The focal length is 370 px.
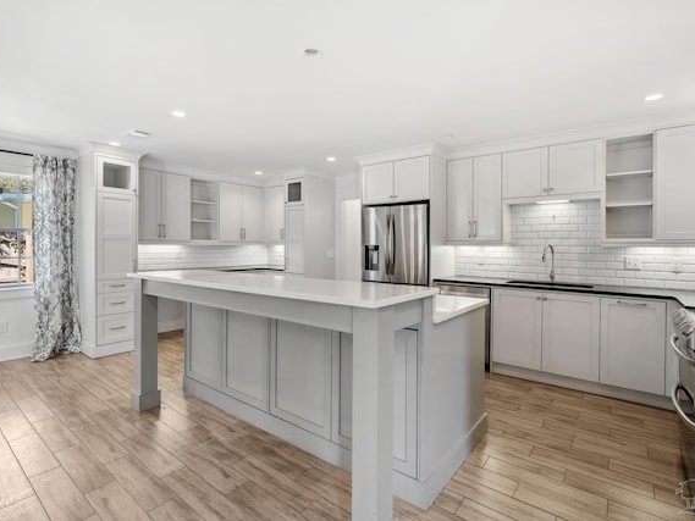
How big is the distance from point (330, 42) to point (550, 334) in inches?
124

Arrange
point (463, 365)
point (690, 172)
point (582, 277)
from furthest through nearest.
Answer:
point (582, 277)
point (690, 172)
point (463, 365)

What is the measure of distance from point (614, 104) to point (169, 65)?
11.2 ft

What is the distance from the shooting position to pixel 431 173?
426 cm

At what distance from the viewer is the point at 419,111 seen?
10.7 feet

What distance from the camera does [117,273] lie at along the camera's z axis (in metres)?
4.58

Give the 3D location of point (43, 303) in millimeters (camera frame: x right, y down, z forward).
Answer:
(-3500, 493, 4365)

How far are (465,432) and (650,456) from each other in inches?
45.6

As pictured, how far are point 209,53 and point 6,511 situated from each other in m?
2.68

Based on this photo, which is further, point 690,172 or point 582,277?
point 582,277

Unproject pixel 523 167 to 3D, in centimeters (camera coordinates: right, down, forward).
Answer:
(188, -99, 397)

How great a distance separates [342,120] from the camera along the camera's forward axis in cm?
351

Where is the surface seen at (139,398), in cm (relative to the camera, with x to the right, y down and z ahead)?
(-162, 108, 295)

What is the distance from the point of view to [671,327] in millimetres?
2940

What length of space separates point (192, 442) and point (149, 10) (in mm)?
2532

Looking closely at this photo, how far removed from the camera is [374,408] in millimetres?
1557

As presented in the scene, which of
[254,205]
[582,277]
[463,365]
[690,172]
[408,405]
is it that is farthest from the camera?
[254,205]

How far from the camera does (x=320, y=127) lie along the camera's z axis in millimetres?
3733

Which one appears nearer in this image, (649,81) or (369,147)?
(649,81)

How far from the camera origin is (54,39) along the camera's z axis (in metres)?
2.19

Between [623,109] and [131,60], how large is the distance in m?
3.78

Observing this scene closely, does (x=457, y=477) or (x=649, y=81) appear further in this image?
(x=649, y=81)

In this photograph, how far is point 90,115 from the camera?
340 cm
